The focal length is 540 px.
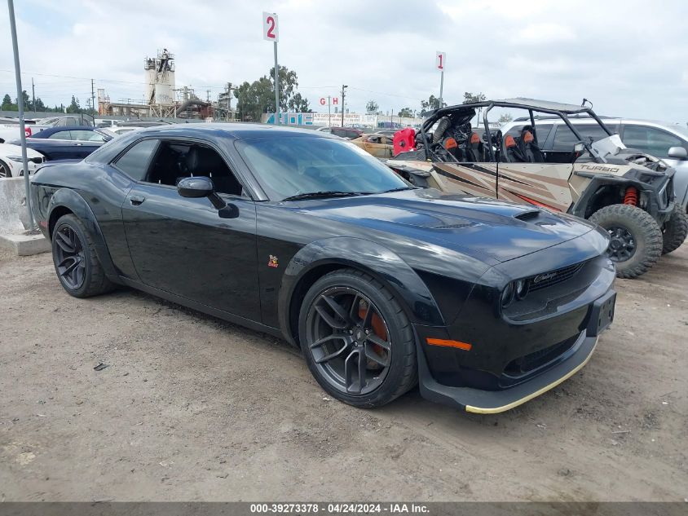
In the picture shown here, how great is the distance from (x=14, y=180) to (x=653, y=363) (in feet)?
25.2

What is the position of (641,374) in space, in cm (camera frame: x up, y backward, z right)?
(-74, -344, 189)

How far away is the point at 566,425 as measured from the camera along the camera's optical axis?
2829 millimetres

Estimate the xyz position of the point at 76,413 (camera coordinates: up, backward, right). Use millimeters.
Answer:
(-842, -2927, -1448)

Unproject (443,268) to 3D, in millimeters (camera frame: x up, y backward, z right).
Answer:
(-49, -2528, 466)

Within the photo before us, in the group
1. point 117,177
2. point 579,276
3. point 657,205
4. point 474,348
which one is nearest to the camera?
point 474,348

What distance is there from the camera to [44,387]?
3214 mm

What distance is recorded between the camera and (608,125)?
8260mm

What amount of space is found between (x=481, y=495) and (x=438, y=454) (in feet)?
1.08

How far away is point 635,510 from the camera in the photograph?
2182mm

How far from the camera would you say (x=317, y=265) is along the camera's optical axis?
2953mm

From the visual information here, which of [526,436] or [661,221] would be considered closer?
[526,436]

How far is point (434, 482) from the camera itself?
235 centimetres

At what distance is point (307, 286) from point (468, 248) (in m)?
0.99

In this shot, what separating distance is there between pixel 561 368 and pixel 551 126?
6.03m

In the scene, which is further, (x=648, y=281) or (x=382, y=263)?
(x=648, y=281)

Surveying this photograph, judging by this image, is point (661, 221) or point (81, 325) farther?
point (661, 221)

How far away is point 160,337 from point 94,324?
0.67m

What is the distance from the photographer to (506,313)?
8.12 ft

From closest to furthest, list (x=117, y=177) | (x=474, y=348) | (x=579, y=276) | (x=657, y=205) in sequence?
(x=474, y=348) → (x=579, y=276) → (x=117, y=177) → (x=657, y=205)

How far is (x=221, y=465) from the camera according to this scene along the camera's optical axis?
8.07 ft

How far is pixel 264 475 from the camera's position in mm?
2390

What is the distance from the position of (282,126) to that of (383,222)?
68.6 inches
